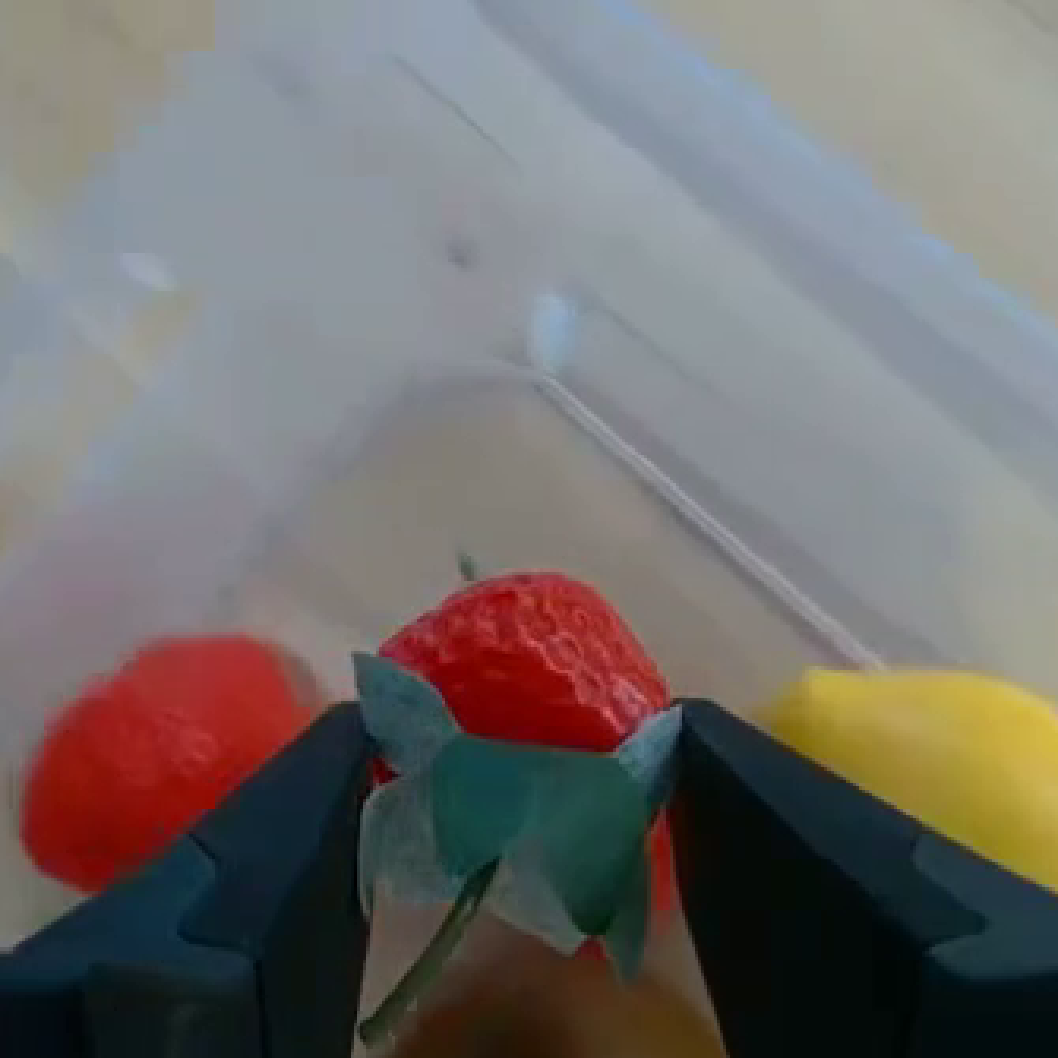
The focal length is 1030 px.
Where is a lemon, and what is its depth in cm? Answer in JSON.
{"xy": [945, 740], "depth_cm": 12.5}
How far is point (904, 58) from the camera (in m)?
0.176
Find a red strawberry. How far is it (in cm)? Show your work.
Pixel: (525, 649)
Endpoints: (458, 593), (612, 747)
Apparent size = sqrt((612 - 458)^2 + (747 - 593)^2) = 218 px
True size: about 2.2 cm
Depth = focal length * true size / apparent size = 1030 * 2.2 / 218 = 10.4 cm
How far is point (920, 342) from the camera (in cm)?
17.1
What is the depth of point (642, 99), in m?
0.177
